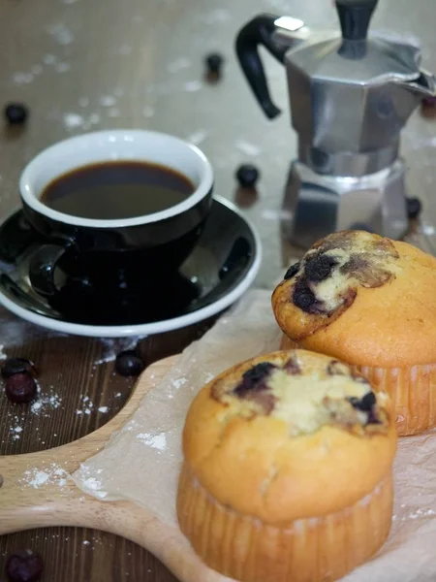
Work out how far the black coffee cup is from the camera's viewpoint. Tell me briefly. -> The black coffee cup sits about 54.9 centimeters away.
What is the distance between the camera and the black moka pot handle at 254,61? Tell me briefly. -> It's about 65.7 centimeters away.
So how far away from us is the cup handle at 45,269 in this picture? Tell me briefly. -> Around 54.6 centimeters.
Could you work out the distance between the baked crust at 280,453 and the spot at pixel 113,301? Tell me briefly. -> I'd say 16.9 centimeters.
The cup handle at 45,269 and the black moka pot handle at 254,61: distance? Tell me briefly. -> Best guess: 19.7 centimeters.
